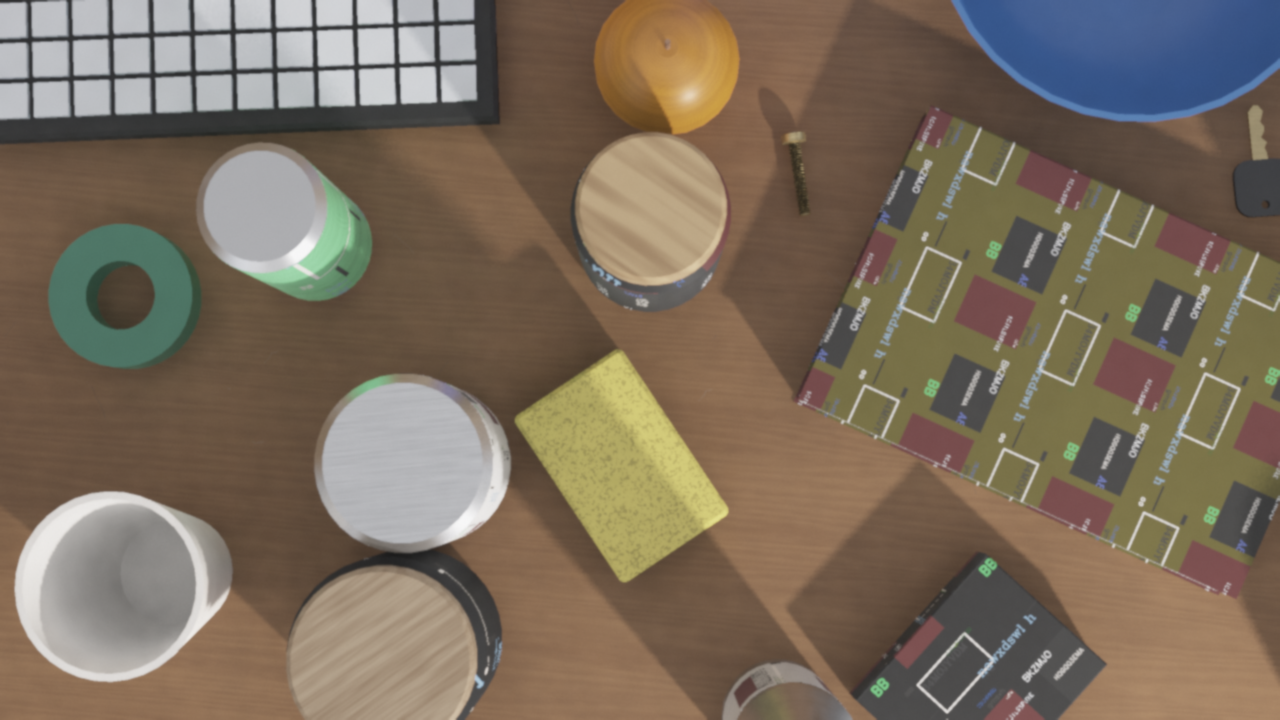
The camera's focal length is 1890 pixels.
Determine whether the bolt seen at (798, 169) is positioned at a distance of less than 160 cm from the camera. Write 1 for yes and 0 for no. 1
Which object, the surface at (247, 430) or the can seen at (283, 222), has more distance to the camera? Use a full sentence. Seen from the camera, of the surface at (247, 430) and the can seen at (283, 222) the further one is the surface at (247, 430).
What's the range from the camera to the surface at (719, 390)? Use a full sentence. Seen from the camera, the surface at (719, 390) lies at a depth of 88.7 cm.
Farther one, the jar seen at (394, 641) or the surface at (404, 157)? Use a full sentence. Between the jar seen at (394, 641) and the surface at (404, 157), the more distant from the lens is the surface at (404, 157).
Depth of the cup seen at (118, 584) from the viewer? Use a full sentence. Looking through the camera, the cup seen at (118, 584) is about 87.4 cm away.
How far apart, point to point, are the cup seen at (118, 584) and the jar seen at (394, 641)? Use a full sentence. In the real scene, the cup seen at (118, 584) and the jar seen at (394, 641) are separated by 17.8 cm, point to point.
